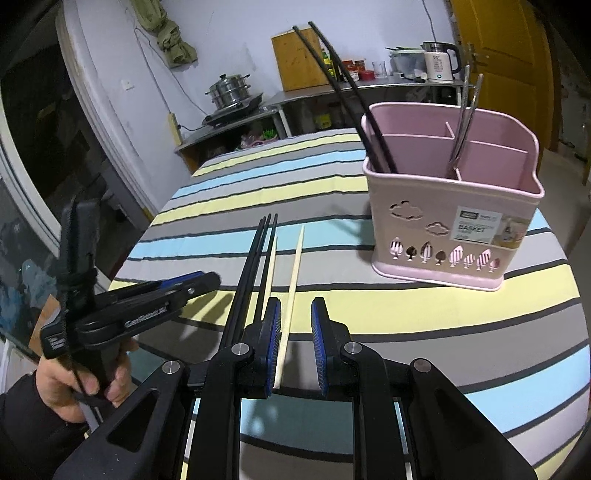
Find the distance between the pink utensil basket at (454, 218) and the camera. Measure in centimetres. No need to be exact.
13 centimetres

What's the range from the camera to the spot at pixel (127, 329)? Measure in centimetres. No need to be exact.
11 centimetres

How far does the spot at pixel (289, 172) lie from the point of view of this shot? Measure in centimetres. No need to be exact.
41 centimetres

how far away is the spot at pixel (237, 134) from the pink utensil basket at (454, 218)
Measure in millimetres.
1459 millimetres

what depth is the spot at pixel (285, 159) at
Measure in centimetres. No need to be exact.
47 centimetres

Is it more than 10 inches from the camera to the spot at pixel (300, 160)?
yep

